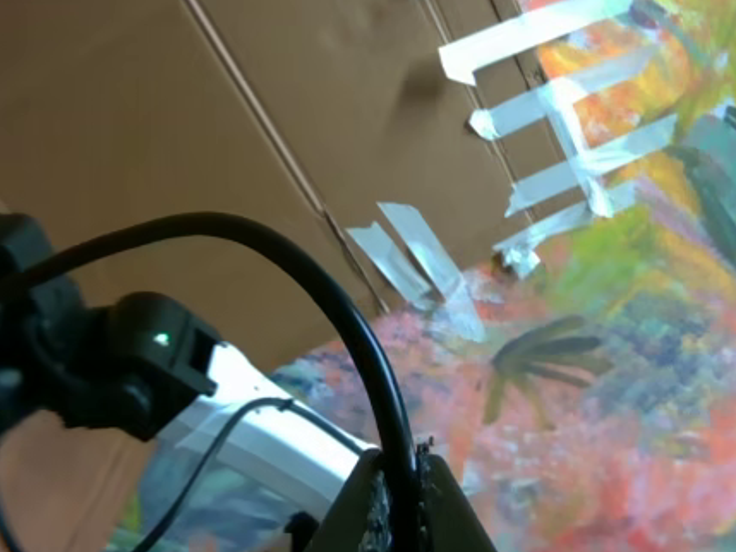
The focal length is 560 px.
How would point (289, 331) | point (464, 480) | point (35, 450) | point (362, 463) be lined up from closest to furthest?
1. point (362, 463)
2. point (35, 450)
3. point (289, 331)
4. point (464, 480)

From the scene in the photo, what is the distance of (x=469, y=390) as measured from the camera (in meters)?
1.100

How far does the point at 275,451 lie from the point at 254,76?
0.641 m

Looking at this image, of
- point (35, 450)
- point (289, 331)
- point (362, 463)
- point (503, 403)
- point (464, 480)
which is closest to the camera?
point (362, 463)

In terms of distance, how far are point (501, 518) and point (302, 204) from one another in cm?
83.7

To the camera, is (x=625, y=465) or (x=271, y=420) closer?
(x=271, y=420)

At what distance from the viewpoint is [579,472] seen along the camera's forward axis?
1.191 metres

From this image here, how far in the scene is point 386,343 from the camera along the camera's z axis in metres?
1.053

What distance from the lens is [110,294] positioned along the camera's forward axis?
0.988 meters

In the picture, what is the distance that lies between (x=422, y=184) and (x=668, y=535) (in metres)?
1.062

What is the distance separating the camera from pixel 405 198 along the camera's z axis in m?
0.940

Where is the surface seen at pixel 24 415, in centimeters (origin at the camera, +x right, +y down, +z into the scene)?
(-20.8, 8.5, 35.3)

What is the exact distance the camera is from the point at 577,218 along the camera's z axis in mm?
964

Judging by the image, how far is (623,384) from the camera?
3.631 feet

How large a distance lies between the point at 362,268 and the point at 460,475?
527mm

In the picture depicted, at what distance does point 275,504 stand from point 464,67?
94.5cm

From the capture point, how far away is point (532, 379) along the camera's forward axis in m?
1.094

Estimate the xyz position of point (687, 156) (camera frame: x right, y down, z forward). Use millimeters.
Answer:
(554, -207, 925)

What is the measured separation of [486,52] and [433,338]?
0.510 m

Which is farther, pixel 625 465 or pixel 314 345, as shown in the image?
pixel 625 465

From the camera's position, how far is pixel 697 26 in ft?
2.768

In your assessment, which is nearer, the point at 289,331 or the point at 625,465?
the point at 289,331

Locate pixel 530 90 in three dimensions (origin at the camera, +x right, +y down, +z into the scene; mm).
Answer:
(263, -299, 878)
